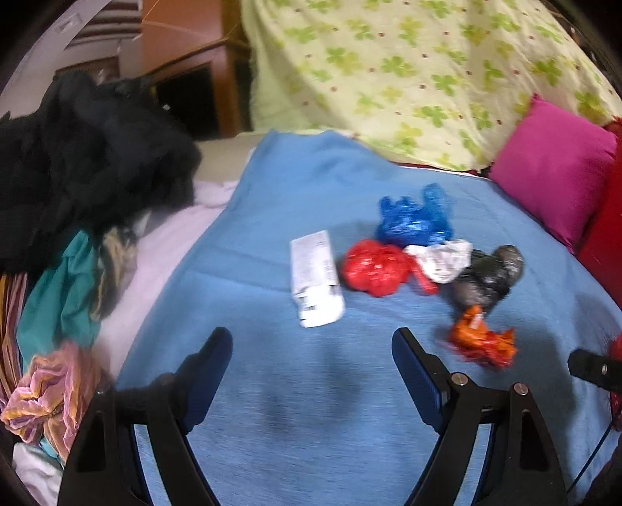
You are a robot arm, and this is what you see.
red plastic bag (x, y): 373,268
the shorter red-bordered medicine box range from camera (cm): shorter red-bordered medicine box not found
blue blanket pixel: 271,389
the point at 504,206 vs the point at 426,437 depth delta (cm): 28.0
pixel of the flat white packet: 317,278
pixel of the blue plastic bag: 415,216
